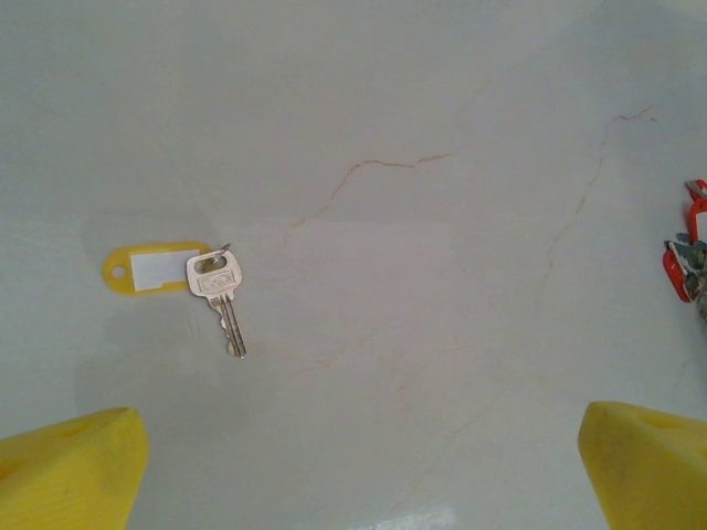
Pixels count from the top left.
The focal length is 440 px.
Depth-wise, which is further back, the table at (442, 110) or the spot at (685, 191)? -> The spot at (685, 191) lies farther out.
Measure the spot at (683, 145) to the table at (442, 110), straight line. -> I'd say 10.6 inches.
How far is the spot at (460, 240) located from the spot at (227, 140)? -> Approximately 5.9 inches.
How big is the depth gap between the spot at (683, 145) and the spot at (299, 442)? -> The gap is 6.9 inches.
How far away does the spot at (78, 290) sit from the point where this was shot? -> The spot at (78, 290) sits about 7.3 inches away.
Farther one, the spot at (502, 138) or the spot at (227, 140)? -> the spot at (502, 138)
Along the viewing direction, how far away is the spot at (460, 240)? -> Around 10.8 inches.
